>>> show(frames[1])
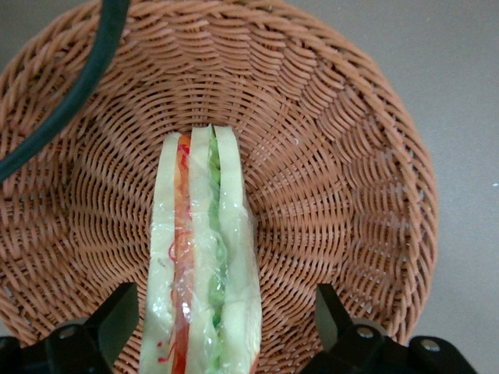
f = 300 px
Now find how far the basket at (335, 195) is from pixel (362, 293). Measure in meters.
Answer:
Approx. 0.070 m
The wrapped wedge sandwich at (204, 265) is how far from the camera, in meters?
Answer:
Approx. 0.154 m
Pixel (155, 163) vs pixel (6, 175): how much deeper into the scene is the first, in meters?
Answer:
Approx. 0.060 m
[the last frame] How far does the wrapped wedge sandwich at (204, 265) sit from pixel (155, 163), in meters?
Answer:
Approx. 0.098 m
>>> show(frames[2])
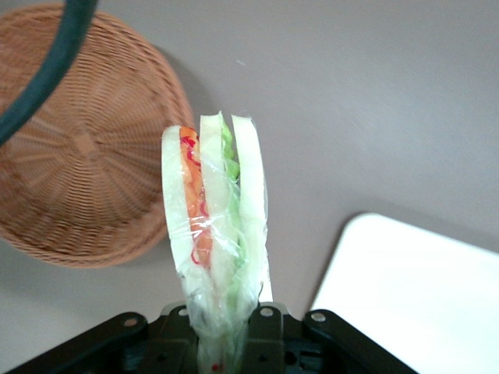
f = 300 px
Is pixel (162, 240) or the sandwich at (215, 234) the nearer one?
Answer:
The sandwich at (215, 234)
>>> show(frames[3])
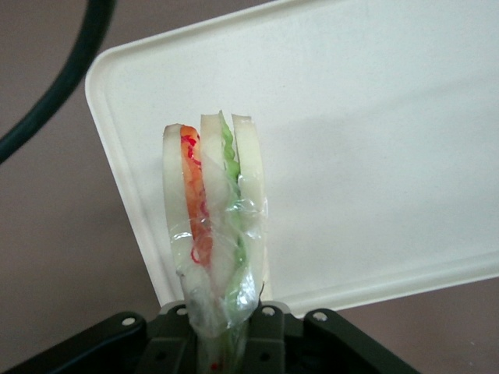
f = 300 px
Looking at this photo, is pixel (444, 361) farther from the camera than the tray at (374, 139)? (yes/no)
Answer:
Yes
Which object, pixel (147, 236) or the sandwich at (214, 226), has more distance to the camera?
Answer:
Pixel (147, 236)
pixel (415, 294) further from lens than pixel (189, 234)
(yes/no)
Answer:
Yes
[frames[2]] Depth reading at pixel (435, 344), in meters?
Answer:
Approx. 0.417 m
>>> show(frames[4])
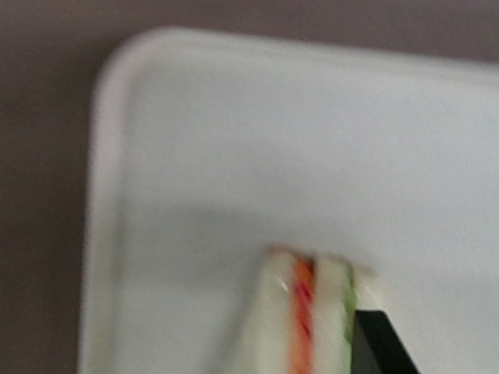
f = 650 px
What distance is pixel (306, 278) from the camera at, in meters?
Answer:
Approx. 0.274 m
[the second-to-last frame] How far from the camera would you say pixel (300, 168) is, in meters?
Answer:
Approx. 0.267 m
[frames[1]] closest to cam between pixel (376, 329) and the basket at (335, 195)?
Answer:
Pixel (376, 329)
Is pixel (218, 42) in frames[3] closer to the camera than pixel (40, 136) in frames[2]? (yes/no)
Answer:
Yes
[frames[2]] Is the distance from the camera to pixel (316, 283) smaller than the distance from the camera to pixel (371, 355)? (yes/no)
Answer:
No
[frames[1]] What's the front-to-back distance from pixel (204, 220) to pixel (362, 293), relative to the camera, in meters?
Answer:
Approx. 0.045 m
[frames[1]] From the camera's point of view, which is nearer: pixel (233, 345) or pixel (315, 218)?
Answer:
Pixel (233, 345)
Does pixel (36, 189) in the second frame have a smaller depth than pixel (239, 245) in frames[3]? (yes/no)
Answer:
No
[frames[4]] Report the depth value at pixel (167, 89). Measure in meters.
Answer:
Approx. 0.258 m
